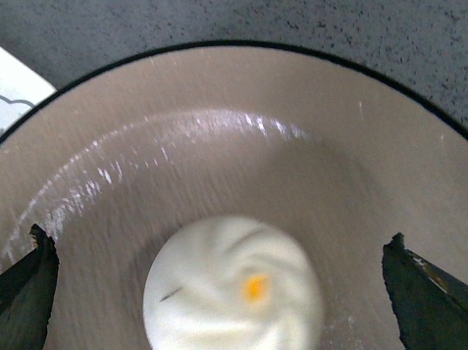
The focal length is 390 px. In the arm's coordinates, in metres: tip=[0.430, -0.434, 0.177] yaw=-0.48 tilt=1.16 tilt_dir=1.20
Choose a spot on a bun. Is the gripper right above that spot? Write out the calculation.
Bun: at (233, 306)
Where the gripper would land: (223, 281)
Error right in the picture ≈ 0.001 m
Error up in the picture ≈ -0.007 m
Picture right, in the arm's axes = (cos(yaw), sin(yaw)) = (cos(-0.48), sin(-0.48)) = (0.887, -0.462)
Picture up, in the arm's axes = (-sin(yaw), cos(yaw)) = (0.462, 0.887)
Move = error right * picture right + error up * picture up = 0.001 * (0.887, -0.462) + (-0.007) * (0.462, 0.887) = (-0.002, -0.007) m
Goal = tip + move = (0.430, -0.434) + (-0.002, -0.007) = (0.428, -0.441) m
Length of the move = sqrt((-0.002)^2 + (-0.007)^2) = 0.007 m
Lined up (within 0.02 m)? 0.007 < 0.02, so yes
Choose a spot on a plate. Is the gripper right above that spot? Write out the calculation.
Plate: at (160, 159)
Where the gripper would land: (223, 281)
Error right in the picture ≈ -0.027 m
Error up in the picture ≈ 0.066 m
Picture right, in the arm's axes = (cos(yaw), sin(yaw)) = (cos(-0.48), sin(-0.48)) = (0.887, -0.462)
Picture up, in the arm's axes = (-sin(yaw), cos(yaw)) = (0.462, 0.887)
Move = error right * picture right + error up * picture up = -0.027 * (0.887, -0.462) + 0.066 * (0.462, 0.887) = (0.007, 0.071) m
Goal = tip + move = (0.430, -0.434) + (0.007, 0.071) = (0.437, -0.363) m
Length of the move = sqrt(0.007^2 + 0.071^2) = 0.071 m
Lined up (within 0.02 m)? 0.071 >= 0.02, so no
